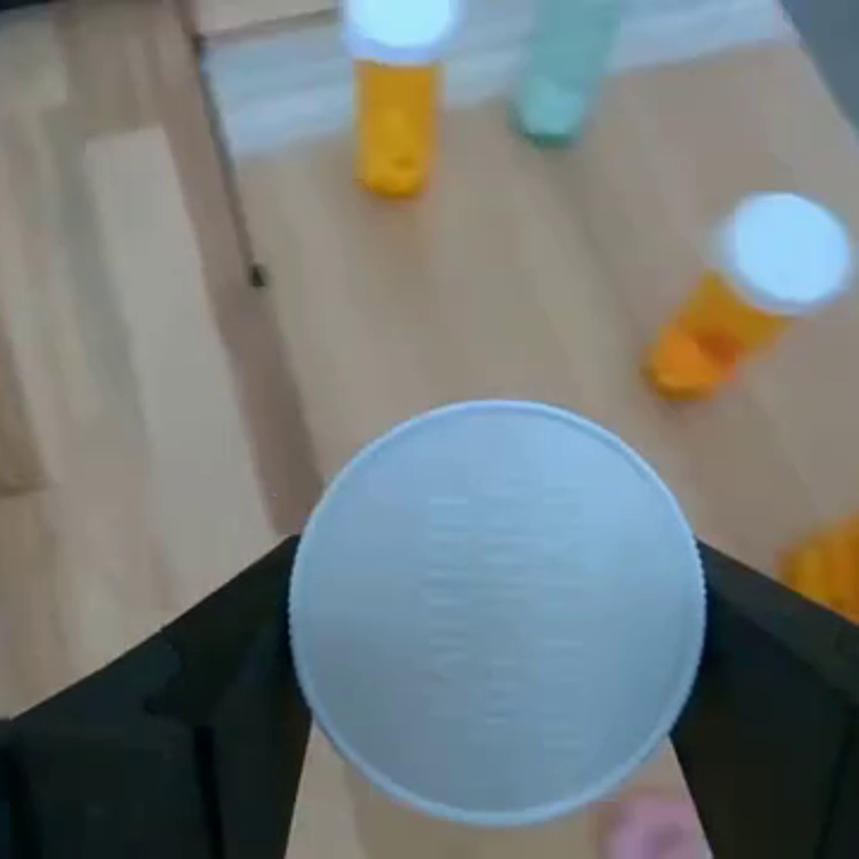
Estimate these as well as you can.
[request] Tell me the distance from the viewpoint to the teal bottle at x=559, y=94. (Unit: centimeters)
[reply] 22.2
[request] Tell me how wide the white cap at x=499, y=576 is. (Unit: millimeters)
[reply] 45
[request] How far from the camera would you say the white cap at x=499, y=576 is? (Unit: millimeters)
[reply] 83
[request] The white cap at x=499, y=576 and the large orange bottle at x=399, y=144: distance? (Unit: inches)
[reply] 6.4
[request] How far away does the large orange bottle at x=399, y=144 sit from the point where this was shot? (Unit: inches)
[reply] 8.4
